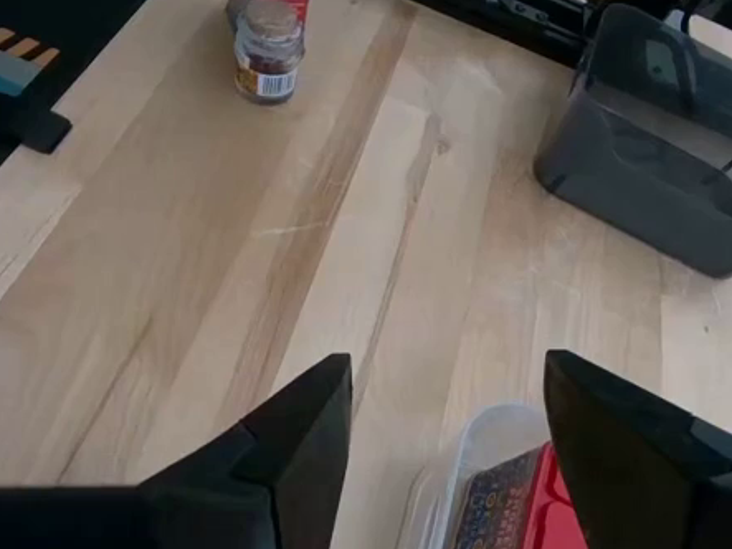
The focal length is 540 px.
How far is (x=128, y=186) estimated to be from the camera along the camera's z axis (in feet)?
1.05

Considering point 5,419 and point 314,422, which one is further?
point 5,419

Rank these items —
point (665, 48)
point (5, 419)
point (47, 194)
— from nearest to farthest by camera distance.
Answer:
1. point (5, 419)
2. point (47, 194)
3. point (665, 48)

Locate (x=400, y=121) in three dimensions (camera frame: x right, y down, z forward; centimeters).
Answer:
(2.6, -11.3, 39.6)

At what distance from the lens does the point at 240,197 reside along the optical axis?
333 millimetres

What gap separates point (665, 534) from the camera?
2.52 inches

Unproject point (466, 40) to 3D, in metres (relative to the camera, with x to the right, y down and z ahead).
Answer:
(0.088, -0.204, 0.463)

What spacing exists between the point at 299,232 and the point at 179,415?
126 mm

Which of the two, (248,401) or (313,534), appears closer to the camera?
(313,534)

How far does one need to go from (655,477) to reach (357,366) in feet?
0.78

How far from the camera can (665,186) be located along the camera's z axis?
0.34m

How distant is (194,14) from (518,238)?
0.29m

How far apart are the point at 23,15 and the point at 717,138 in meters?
1.66

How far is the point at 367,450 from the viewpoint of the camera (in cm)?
27.7

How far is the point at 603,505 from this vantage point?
0.08 meters

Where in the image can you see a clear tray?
(466, 445)

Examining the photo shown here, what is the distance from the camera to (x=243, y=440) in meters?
0.07

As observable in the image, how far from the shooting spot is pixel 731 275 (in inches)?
15.18
